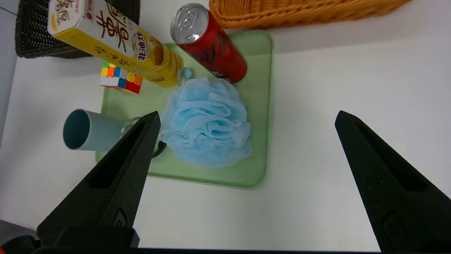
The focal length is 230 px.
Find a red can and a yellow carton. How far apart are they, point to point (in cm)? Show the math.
Red can: at (198, 34), depth ≈ 26.5 cm
Yellow carton: at (86, 24), depth ≈ 25.6 cm
Gap in the image plane ≈ 12.5 cm
Depth gap = 26.5 - 25.6 = 0.9 cm
Total distance = √(gap in the image plane² + depth gap²) = √(12.5² + 0.9²) = 12.5 cm
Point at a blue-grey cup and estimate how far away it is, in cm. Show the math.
Position in the image: (91, 129)
Edge pixels: (88, 150), (97, 113)
Size in the image = √((97 - 88)² + (150 - 113)²) = 38 px
Physical size ≈ 6.5 cm
Distance = focal length × physical size / size in the image = 230 × 6.5 / 38 = 39.3 cm
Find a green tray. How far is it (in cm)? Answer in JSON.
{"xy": [124, 105], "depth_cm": 49.5}
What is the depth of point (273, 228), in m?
0.343
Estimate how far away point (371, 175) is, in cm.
9.1
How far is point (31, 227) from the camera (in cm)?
54.6
